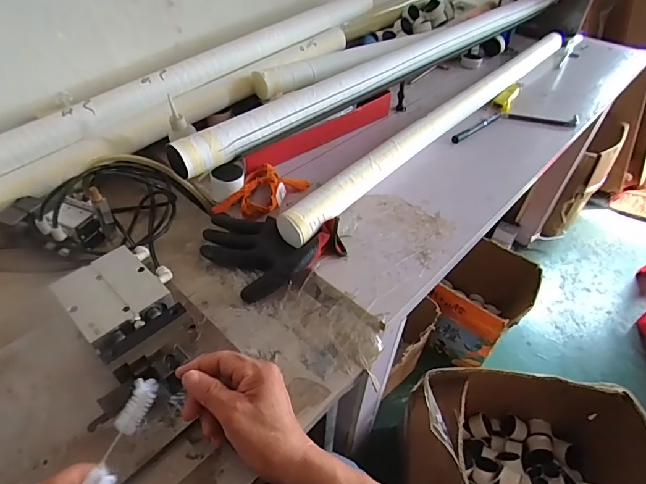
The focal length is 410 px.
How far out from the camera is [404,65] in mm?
784

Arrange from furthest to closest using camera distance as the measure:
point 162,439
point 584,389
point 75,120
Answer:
point 584,389 > point 75,120 > point 162,439

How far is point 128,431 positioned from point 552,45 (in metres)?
1.297

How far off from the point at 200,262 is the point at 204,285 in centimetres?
4.8

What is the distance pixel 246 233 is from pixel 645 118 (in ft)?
6.277

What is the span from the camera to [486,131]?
0.832 m

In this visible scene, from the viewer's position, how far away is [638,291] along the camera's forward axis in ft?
5.257

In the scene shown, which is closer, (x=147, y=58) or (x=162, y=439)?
(x=162, y=439)

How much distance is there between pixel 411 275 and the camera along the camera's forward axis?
1.837 ft

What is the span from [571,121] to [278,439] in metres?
0.897

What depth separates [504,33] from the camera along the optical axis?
1.152 m

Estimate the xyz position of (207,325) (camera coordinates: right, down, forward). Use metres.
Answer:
(-0.141, 0.101, 0.502)

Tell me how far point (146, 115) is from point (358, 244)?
0.411 m

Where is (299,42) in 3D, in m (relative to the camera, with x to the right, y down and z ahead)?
(-0.047, -0.407, 0.846)

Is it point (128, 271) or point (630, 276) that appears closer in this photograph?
point (128, 271)

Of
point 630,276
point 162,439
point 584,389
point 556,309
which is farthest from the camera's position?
point 630,276

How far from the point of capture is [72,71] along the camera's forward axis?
67.1 cm

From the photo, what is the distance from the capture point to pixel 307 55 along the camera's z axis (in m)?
0.851

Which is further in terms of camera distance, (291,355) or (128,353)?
(291,355)

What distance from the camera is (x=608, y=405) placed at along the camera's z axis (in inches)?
35.68

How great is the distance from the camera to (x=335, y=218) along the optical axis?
23.04 inches

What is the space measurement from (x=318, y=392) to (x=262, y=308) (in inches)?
5.23

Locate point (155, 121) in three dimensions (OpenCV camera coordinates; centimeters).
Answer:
(-27.9, -20.0, 69.1)
